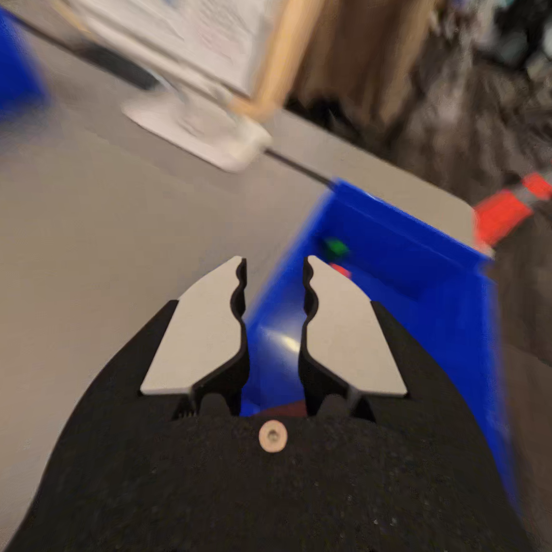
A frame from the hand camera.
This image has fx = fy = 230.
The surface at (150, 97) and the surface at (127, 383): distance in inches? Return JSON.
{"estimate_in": 23.7}

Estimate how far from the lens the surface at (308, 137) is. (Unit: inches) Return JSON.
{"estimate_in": 20.7}

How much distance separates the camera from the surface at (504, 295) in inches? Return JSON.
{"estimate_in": 56.6}

